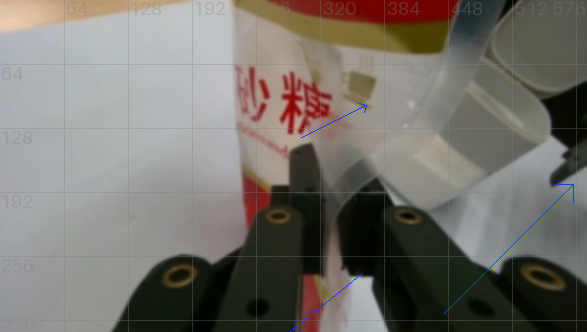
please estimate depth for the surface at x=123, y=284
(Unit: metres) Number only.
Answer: 0.148
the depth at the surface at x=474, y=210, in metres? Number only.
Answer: 0.290
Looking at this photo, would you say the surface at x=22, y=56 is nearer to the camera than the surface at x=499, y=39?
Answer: Yes
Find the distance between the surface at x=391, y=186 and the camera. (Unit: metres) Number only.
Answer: 0.260
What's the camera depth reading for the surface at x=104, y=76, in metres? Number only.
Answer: 0.213
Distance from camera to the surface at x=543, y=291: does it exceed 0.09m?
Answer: No
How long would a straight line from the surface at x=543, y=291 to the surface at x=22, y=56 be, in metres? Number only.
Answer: 0.282
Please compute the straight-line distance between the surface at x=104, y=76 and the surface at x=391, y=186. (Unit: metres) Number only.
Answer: 0.238
